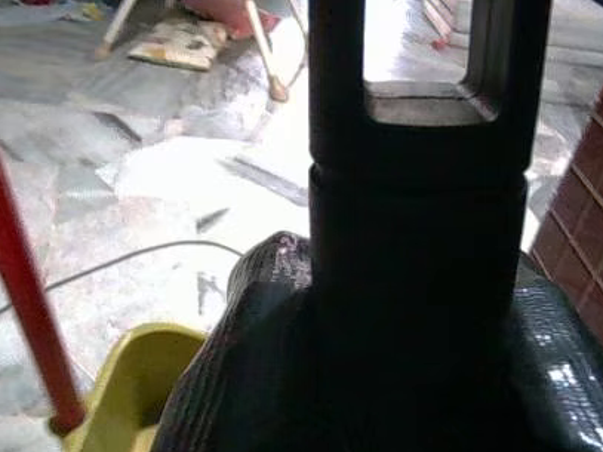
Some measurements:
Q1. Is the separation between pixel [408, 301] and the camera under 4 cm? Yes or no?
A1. no

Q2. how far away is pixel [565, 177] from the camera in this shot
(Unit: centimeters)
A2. approx. 54.6 cm

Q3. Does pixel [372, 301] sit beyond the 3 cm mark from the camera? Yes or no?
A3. yes

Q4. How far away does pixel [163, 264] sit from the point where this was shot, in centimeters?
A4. approx. 127.9 cm

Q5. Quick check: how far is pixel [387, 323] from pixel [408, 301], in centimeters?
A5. approx. 0.3 cm

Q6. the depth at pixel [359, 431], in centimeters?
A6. approx. 6.8 cm

